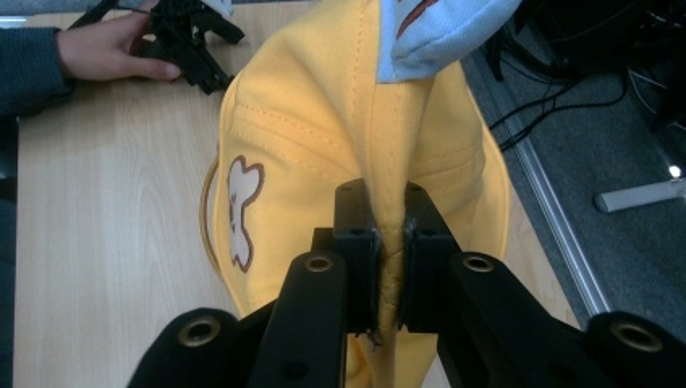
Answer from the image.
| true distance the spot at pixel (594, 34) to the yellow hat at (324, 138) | 1766 mm |
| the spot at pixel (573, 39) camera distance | 1490 mm |
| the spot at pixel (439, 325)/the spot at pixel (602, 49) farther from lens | the spot at pixel (602, 49) |
